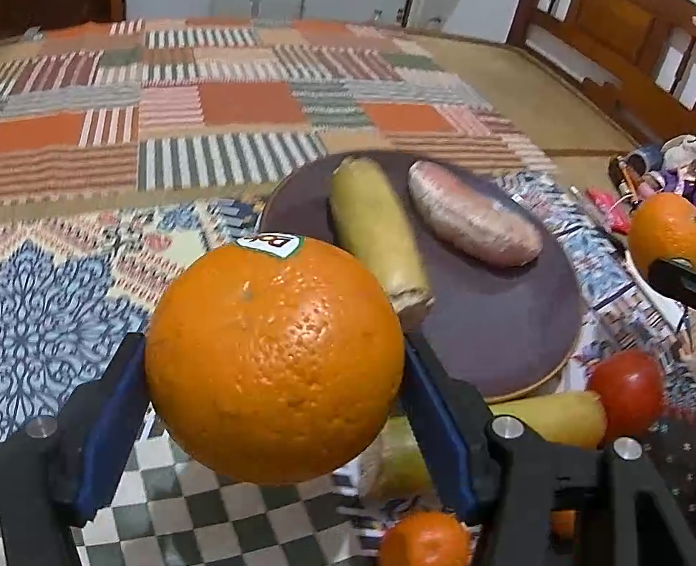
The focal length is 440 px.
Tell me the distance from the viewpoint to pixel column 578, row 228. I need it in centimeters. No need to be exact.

Pixel column 578, row 228 sits about 34 centimeters away.

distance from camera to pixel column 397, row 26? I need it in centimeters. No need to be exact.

I'd estimate 130 centimeters.

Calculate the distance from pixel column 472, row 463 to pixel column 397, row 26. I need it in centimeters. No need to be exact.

roughly 152 centimeters

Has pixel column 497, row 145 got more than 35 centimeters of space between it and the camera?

yes

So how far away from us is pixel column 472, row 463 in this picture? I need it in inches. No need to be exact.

It's roughly 3 inches from the lens.

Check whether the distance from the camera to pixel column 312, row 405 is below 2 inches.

no

